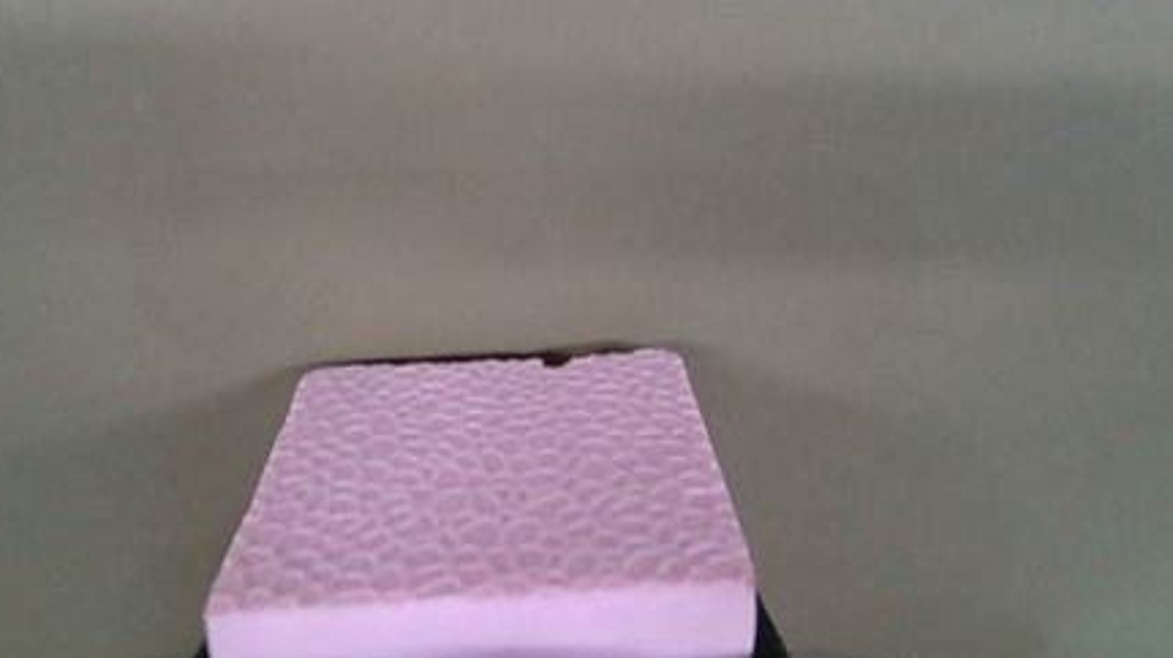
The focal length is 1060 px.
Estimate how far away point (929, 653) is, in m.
0.204
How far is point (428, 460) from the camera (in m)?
0.141
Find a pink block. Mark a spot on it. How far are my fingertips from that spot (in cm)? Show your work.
Where the fingertips would meet: pixel (506, 583), depth ≈ 16.4 cm
Pink block: pixel (480, 610), depth ≈ 11.4 cm
Forward = object depth − fingertip depth = 11.4 − 16.4 = -5.0 cm
Right of the fingertips ≈ 0.0 cm
Down from the fingertips ≈ -1.5 cm
Distance = √(forward² + right² + down²) = √((-5.0)² + 0.0² + (-1.5)²) = 5.2 cm
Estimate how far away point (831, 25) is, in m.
0.162
